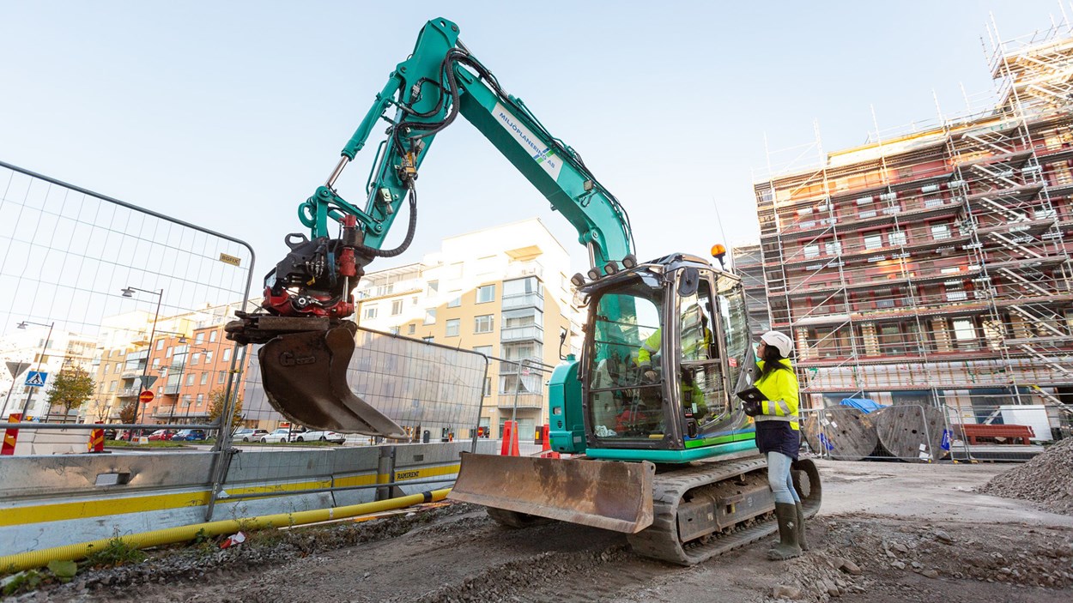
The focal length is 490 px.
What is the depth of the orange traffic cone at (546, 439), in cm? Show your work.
Endpoints: (548, 424), (543, 458)
Actual span ≈ 39.0 cm
Span in the image = √((548 − 543)² + (458 − 424)²) = 34 px
Depth = focal length × actual span ÷ span in the image = 490 × 39.0 ÷ 34 = 562.1 cm
